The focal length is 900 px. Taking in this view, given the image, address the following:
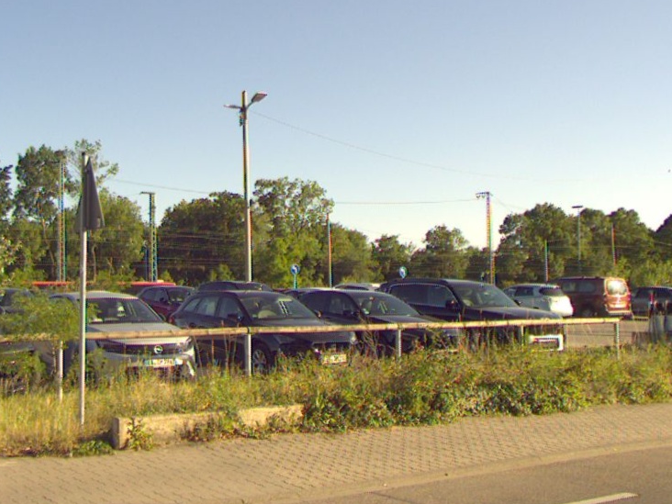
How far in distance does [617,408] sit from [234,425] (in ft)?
15.3

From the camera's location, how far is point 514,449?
8.75 meters

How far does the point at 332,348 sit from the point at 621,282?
2969cm

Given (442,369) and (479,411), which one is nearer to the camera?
(479,411)

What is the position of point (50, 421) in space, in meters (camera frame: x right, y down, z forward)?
(-2.88, 1.66, 8.78)

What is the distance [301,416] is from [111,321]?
3.40 m

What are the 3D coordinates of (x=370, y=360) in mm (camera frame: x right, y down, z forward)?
(442, 1503, 13255)

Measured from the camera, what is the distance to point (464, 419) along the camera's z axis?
1025 centimetres

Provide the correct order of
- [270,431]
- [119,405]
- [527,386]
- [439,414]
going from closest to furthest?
1. [119,405]
2. [270,431]
3. [439,414]
4. [527,386]

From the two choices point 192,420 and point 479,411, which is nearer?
point 192,420

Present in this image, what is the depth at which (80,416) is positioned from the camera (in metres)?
8.98

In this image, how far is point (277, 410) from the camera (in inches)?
392

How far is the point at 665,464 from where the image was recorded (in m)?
8.06

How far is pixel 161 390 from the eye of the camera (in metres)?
9.71

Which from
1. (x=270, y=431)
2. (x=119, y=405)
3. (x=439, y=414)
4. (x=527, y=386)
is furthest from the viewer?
(x=527, y=386)

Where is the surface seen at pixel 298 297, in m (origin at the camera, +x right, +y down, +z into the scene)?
(-0.72, 0.80, 16.56)

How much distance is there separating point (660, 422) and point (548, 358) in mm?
2107

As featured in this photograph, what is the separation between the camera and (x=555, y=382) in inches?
489

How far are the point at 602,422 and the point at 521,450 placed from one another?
6.40 ft

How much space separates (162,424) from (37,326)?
271cm

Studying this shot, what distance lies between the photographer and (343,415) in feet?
33.3

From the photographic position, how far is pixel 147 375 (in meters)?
11.1

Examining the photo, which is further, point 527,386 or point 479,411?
point 527,386
